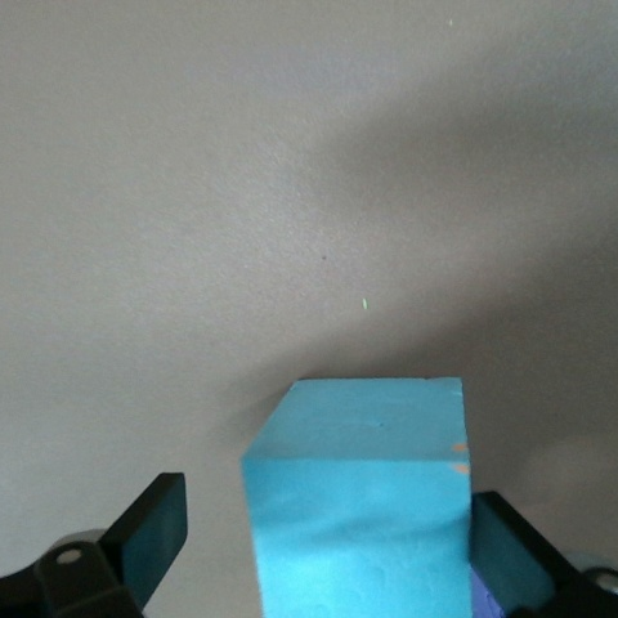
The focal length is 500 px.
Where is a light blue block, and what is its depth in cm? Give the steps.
Position in the image: (355, 469)
Opposite edges: (247, 498), (470, 498)
Span in pixels = 470 - 247 = 223 px
Physical span ≈ 6.0 cm
Depth = focal length * physical span / span in pixels = 500 * 6.0 / 223 = 13.5 cm
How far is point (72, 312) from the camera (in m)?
0.196
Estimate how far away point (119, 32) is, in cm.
16.7
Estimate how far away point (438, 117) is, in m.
0.161
